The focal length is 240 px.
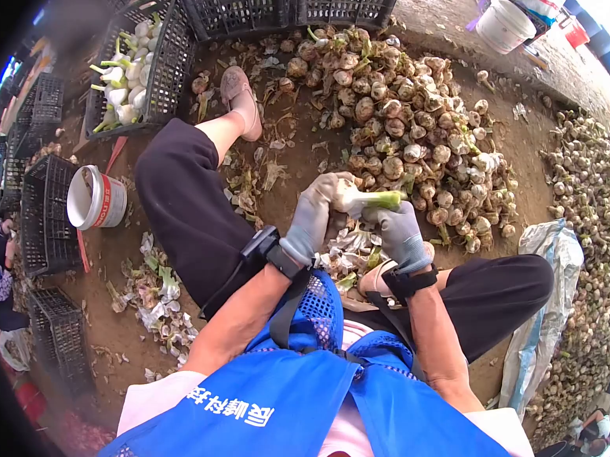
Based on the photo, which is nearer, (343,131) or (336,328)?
(336,328)

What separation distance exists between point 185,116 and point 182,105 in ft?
0.12

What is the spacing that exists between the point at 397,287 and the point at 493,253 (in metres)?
0.57

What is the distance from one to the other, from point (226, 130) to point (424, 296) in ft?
1.61

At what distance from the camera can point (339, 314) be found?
1.029 ft

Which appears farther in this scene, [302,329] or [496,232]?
[496,232]

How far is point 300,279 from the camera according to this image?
37.4 cm

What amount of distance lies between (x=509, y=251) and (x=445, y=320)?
24.26 inches

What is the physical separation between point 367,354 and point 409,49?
3.018 ft

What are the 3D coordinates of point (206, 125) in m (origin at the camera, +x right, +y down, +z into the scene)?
(-0.203, -0.199, 0.425)

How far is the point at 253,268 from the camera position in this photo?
346 mm

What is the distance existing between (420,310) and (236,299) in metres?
0.26

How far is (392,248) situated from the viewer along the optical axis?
1.109ft

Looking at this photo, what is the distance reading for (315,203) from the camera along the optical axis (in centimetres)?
33.4

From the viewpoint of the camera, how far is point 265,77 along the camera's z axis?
63.1 centimetres

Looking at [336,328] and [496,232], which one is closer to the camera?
[336,328]

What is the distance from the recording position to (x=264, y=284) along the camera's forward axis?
1.072 ft

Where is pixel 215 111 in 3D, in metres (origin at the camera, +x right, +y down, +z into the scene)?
(-0.286, -0.351, 0.650)

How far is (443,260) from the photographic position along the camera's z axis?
636 millimetres

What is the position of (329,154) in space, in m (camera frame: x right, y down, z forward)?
(0.066, -0.209, 0.664)

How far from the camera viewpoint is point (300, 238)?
1.089ft
